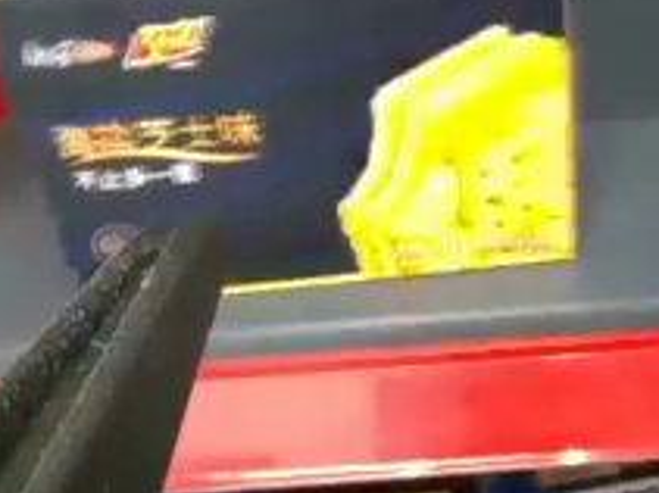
Distance of point x=507, y=450 from the lens?
Answer: Depth: 313 mm.
How far does point x=604, y=326 lie from the point of view of this shot?
Answer: The depth is 305 mm.
Compute the norm of the vector from point x=604, y=326 to the dark blue box seen at x=292, y=101.
Answer: roughly 115 mm
what depth is the dark blue box seen at x=292, y=101 at
Answer: Somewhere near 302 mm.
